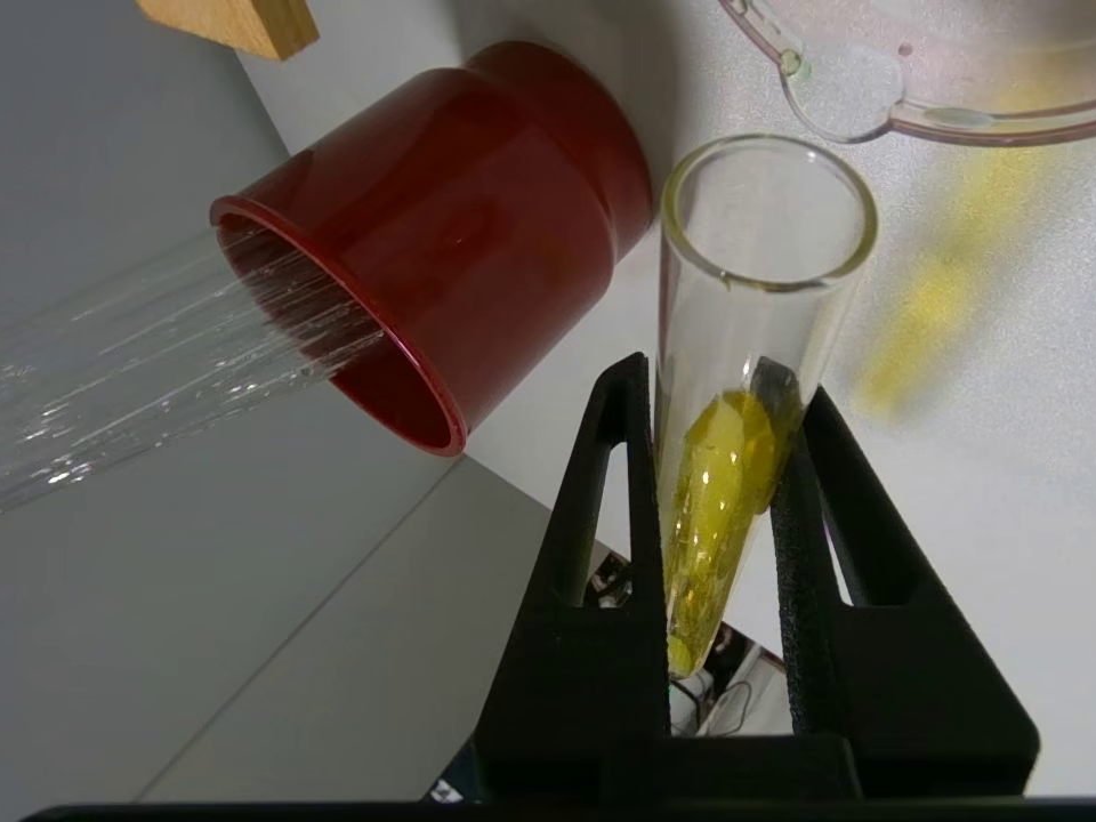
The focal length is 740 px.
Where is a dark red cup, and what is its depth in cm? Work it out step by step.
Position in the image: (462, 203)
Opposite edges: (365, 111), (556, 341)
Size in the image = sqrt((556 - 365)^2 + (341 - 111)^2) = 299 px
Real size: about 7.2 cm
Depth = focal length * real size / size in the image = 740 * 7.2 / 299 = 17.8 cm
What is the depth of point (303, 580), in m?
0.503
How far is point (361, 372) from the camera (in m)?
0.219
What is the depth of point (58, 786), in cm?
40.5
